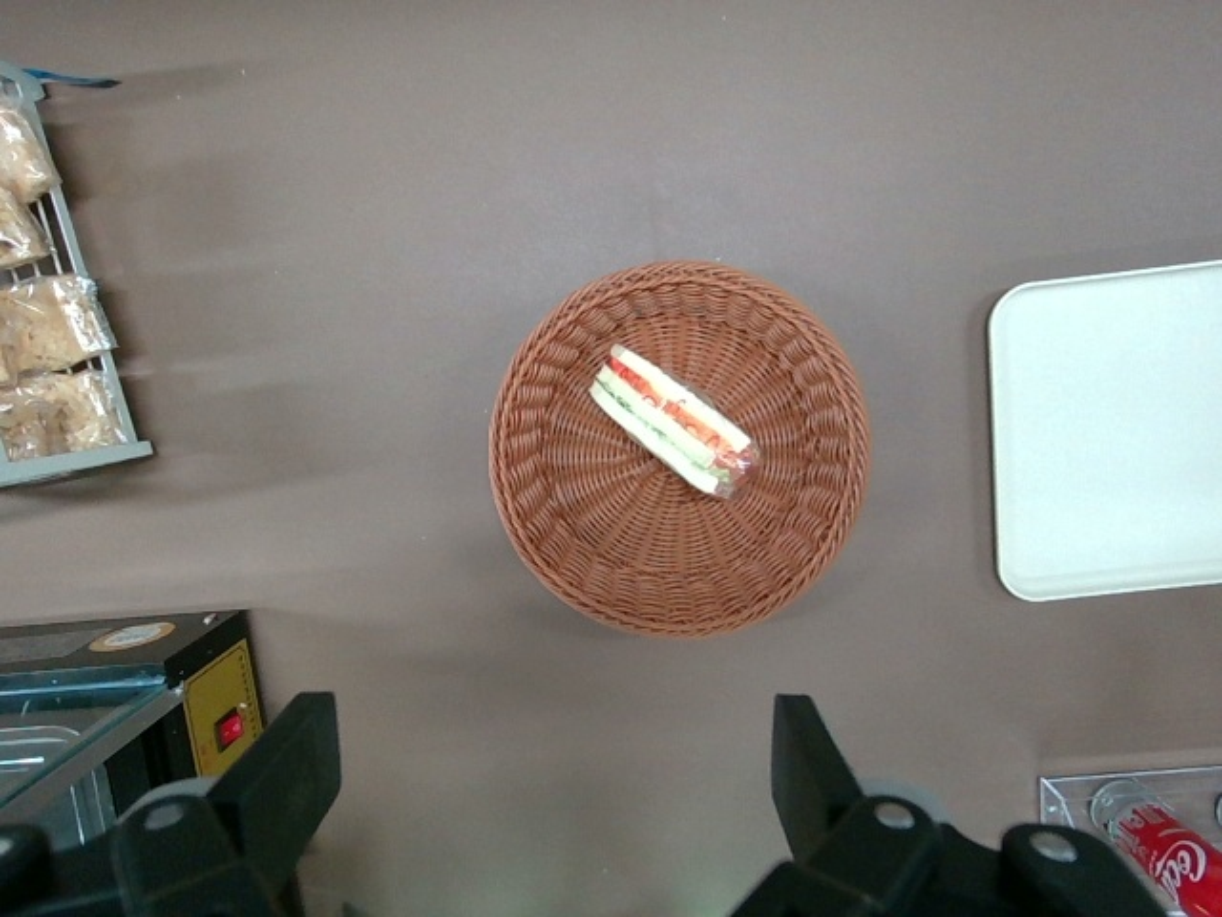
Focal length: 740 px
If the ratio of the length of the basket at x=573, y=535 to the length of the sandwich were reported as greater than 1, would that be an error?
no

Should someone behind the camera, looking the same way, grab the tray at x=1117, y=430 with their left or right hand if they want to reach across their body?
left

In a smallest-to-largest lineup, would putting the sandwich before the basket at x=573, y=535 be a mistake?
no

